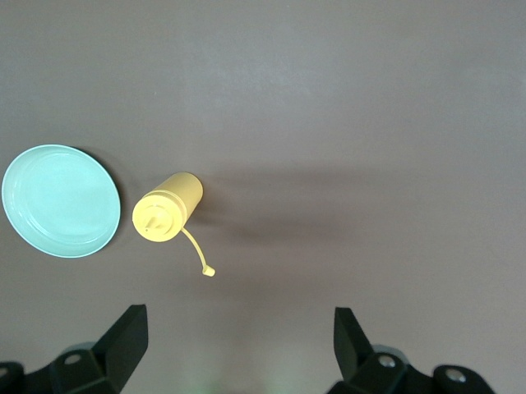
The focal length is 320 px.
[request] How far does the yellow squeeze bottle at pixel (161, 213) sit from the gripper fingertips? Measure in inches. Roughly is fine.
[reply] 10
